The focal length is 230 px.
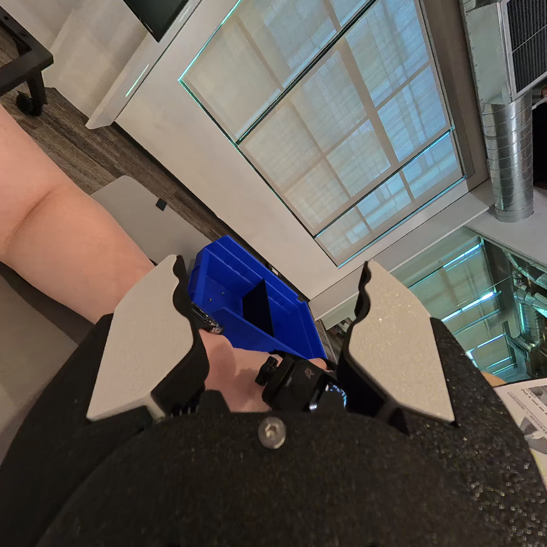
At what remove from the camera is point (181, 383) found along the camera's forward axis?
0.065 m

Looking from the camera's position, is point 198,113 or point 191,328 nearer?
point 191,328

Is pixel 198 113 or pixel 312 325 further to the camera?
pixel 198 113

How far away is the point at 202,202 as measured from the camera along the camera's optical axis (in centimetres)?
277.0

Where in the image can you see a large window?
[326,133]

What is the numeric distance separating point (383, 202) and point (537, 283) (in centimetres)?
220.1

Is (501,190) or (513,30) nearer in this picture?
(513,30)

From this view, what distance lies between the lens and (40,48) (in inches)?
41.21

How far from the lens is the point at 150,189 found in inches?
80.45

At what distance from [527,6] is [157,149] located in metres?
2.963

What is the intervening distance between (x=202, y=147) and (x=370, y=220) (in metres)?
2.376

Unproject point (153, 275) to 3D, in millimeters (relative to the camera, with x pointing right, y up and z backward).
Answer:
(-53, -1, -102)

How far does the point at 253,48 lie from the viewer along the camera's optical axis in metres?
2.066

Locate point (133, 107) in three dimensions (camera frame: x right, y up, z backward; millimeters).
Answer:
(-1298, 1541, -2127)

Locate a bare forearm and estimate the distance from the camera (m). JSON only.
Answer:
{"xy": [53, 224], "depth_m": 0.199}

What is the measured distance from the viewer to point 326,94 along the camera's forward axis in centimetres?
234.8

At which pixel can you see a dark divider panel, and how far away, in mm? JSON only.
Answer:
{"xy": [259, 307], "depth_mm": 488}

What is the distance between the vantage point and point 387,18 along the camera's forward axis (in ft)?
6.853

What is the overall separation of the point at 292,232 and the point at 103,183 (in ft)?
6.916

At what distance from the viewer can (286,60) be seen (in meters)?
2.151
